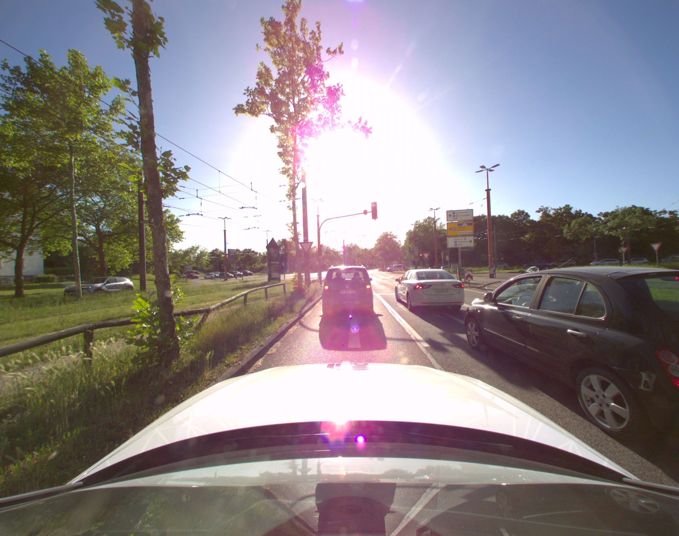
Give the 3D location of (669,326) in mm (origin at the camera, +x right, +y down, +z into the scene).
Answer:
(2693, 490, 2102)

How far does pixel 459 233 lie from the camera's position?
2211 centimetres

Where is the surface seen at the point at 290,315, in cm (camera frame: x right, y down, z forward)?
(-160, 145, 754)

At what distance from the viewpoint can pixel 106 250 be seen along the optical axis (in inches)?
1165

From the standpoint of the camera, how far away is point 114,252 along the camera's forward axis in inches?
1101

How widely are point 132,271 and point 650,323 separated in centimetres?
7152

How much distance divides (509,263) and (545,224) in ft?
57.6

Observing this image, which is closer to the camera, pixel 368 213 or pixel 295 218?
pixel 295 218

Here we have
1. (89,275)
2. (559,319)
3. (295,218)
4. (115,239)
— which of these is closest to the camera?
(559,319)

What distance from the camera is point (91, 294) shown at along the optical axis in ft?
46.3

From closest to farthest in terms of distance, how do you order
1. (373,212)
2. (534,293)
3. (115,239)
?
(534,293), (373,212), (115,239)

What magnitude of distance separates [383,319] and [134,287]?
18.1 m

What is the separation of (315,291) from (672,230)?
77473mm

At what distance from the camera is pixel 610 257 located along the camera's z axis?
54.0m

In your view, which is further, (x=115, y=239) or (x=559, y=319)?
(x=115, y=239)

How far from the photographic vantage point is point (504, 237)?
59926 mm

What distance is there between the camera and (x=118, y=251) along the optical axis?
31937mm

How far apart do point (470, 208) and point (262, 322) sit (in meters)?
21.4

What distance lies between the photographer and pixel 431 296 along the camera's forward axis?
813 centimetres

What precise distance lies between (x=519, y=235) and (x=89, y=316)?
71.6m

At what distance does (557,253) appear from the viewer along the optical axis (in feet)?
194

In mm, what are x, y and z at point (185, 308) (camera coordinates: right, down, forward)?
(-5777, 1533, 9264)

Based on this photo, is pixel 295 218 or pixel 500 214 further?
pixel 500 214
